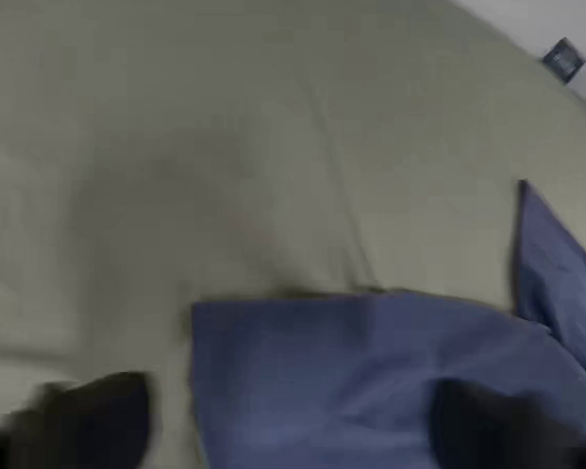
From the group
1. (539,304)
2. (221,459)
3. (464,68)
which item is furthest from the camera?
(464,68)

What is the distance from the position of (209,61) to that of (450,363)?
0.854 ft

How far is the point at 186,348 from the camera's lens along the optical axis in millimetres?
124

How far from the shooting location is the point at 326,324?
143 millimetres

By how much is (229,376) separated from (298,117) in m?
0.161

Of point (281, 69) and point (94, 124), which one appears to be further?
point (281, 69)

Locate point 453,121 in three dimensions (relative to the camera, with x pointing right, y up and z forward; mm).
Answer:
(153, 110, 245)

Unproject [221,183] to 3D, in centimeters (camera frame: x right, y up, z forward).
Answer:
(-3.9, 2.8, 15.7)

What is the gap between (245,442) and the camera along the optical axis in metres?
0.115

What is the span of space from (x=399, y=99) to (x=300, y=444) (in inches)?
10.26

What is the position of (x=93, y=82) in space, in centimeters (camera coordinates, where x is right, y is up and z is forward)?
(-13.7, 10.7, 15.7)

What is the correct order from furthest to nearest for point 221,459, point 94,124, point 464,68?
1. point 464,68
2. point 94,124
3. point 221,459

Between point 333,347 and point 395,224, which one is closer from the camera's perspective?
point 333,347

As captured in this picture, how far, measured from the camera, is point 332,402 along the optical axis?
0.132 meters

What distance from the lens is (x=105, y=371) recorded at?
0.109 metres

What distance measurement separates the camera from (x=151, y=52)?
17.9 centimetres

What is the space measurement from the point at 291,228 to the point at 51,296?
0.430ft

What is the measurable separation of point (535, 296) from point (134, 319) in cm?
29.0

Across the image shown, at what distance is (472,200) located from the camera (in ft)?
0.694

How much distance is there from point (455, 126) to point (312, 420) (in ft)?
0.886

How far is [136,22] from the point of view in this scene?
0.618ft

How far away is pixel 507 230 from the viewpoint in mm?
215
